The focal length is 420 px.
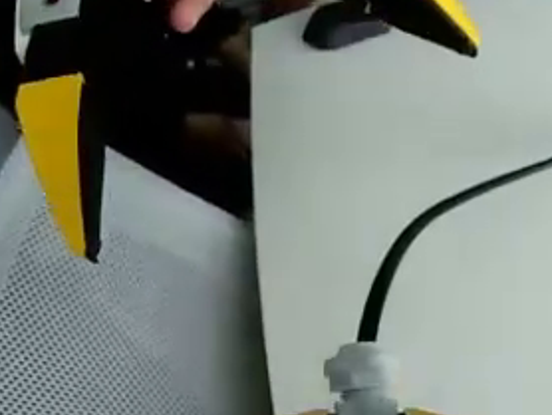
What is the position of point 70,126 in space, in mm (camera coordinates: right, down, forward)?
(-61, -23, 111)

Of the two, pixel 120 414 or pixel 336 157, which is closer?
pixel 120 414

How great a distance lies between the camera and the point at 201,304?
0.290 meters

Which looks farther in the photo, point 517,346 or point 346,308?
point 346,308

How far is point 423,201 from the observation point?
0.902 ft

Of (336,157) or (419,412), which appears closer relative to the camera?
(419,412)

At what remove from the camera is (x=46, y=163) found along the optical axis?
0.114m

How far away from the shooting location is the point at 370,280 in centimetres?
25.7

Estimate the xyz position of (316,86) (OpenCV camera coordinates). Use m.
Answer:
(0.037, -0.116, 0.389)

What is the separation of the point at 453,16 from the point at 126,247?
0.235 m

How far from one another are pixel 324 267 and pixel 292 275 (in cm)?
2.2

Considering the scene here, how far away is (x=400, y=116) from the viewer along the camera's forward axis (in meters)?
0.329

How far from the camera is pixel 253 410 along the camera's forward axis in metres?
0.258

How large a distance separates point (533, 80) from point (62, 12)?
348mm

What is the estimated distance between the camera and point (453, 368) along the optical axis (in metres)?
0.207

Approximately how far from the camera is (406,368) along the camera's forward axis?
0.715 ft

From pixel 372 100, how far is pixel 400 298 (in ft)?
0.605
